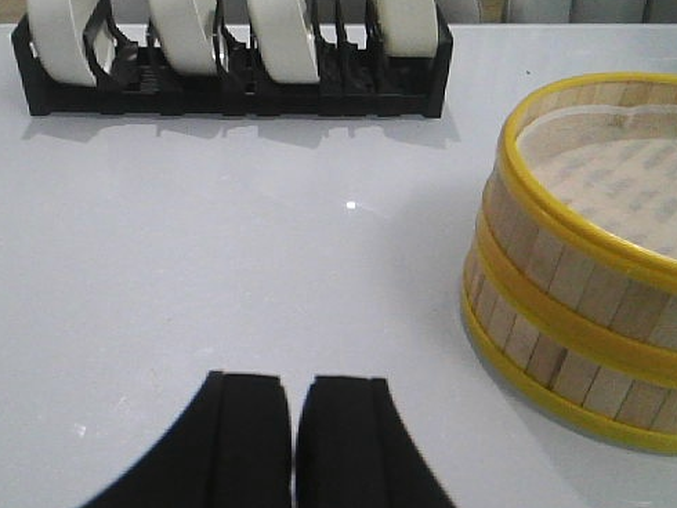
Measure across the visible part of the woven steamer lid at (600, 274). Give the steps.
True size ≈ 21.2 cm
Edges: (600, 75), (600, 434)
Size in the image = 434 - 75 = 359 px
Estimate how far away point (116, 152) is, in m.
0.618
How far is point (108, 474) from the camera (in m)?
0.374
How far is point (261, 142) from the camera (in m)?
0.638
